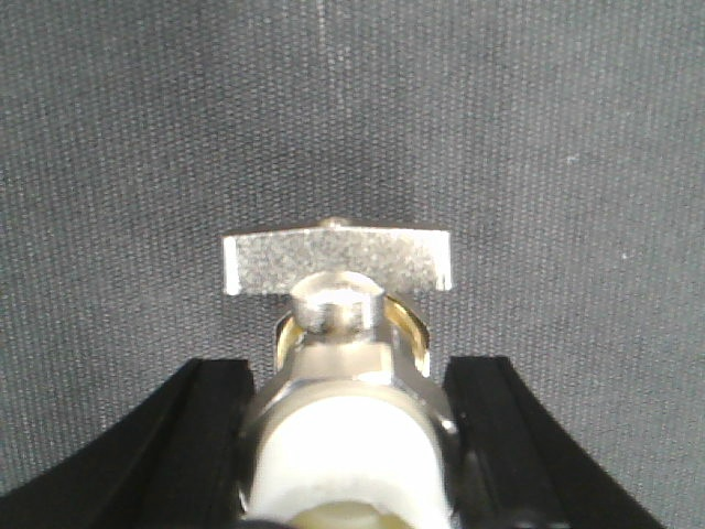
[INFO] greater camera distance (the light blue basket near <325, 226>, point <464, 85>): Not found
[INFO] valve (x, y): <338, 263>
